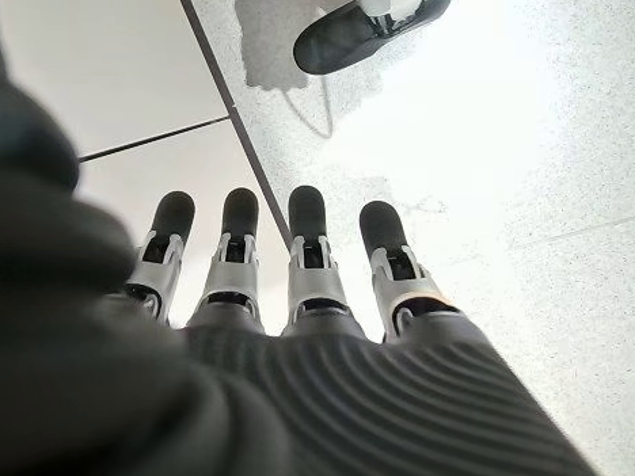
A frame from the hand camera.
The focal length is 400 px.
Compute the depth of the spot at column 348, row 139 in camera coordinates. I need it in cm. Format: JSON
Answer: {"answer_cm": 52.5}
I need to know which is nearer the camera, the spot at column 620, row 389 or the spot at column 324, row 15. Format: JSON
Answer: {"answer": "spot at column 324, row 15"}
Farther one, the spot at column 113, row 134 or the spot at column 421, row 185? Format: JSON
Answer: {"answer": "spot at column 421, row 185"}
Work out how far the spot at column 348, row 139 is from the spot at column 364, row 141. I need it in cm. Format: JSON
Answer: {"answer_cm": 2.0}
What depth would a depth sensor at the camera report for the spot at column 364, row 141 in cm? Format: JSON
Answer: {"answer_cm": 52.3}
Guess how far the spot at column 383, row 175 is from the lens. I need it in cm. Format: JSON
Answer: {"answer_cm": 53.4}
